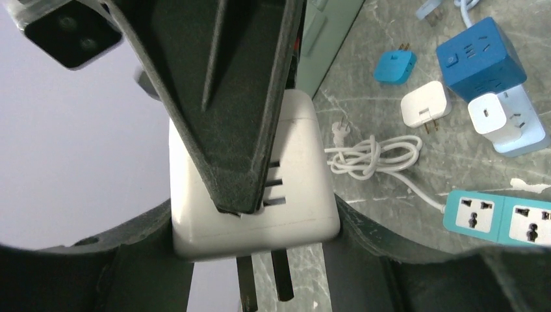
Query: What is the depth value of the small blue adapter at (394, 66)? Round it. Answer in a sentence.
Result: The small blue adapter at (394, 66) lies at roughly 47 cm from the camera.
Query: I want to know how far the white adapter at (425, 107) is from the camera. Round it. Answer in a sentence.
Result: The camera sees the white adapter at (425, 107) at a depth of 41 cm.
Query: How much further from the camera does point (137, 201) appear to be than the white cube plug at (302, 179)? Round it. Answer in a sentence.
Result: The camera's distance to point (137, 201) is greater than its distance to the white cube plug at (302, 179) by 51 cm.
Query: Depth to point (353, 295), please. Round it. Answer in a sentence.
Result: The depth of point (353, 295) is 9 cm.
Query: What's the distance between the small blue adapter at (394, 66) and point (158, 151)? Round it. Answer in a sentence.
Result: Measured in 3D, the distance from the small blue adapter at (394, 66) to point (158, 151) is 53 cm.
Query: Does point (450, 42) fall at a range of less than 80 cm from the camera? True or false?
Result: true
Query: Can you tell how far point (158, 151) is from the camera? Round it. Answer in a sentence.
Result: Relative to the camera, point (158, 151) sits at a depth of 66 cm.
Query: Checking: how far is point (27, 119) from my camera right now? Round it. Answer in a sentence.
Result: Looking through the camera, point (27, 119) is about 53 cm away.
